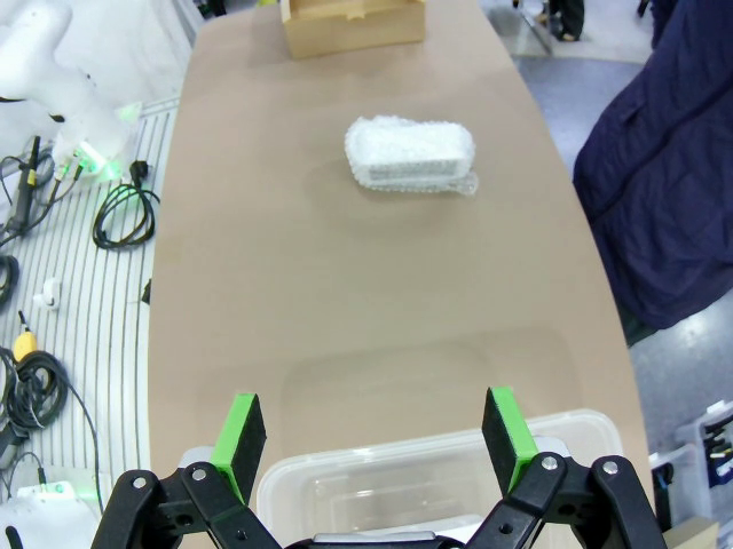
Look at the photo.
Query: What is the true 3D distance from the surface at (86, 188) to the surface at (701, 215), in inches? A rough figure will do.
Result: Just about 44 inches.
Query: i need the depth for the surface at (56, 93)
I need it in inches. A rough figure will do.
Result: 23 inches from the camera.
Query: distance from the surface at (56, 93) to the surface at (274, 46), in inches? A rough figure will do.
Result: Just about 17 inches.
Query: I want to know how far the surface at (701, 215) is from the camera. I need it in inches. A rough figure will do.
Result: It's 16 inches away.
